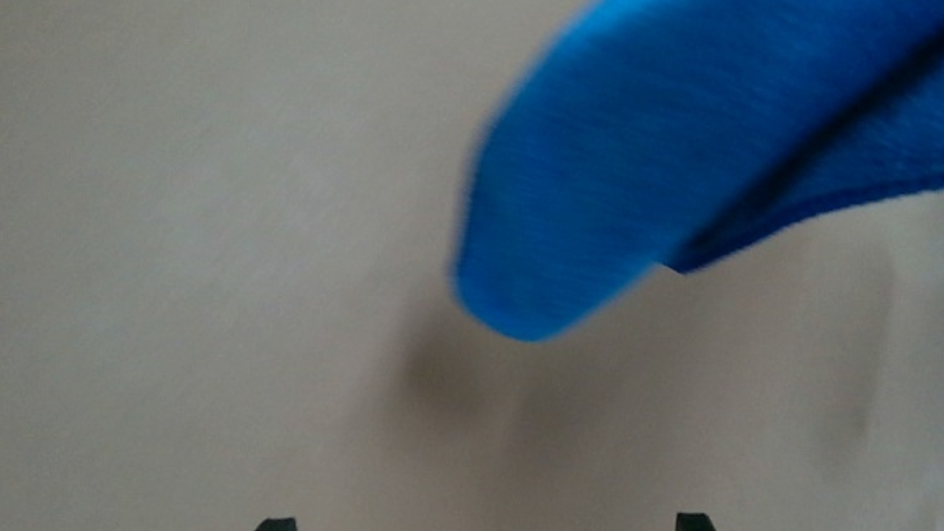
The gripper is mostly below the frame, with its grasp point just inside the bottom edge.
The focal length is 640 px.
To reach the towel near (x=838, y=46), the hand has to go right.
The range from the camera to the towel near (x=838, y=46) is 7.1 inches.
